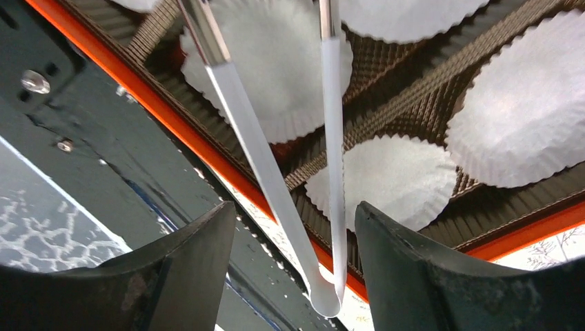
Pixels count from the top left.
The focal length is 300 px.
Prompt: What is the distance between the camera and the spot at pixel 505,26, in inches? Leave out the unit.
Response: 5.6

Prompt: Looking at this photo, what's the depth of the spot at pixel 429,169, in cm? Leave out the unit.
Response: 19.3

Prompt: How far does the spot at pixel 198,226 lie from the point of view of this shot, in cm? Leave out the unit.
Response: 10.5

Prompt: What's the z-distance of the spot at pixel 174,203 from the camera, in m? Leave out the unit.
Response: 0.252

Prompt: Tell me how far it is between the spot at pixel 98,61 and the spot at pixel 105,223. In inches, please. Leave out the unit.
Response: 7.5

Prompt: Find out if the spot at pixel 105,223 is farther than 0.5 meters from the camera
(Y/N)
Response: N

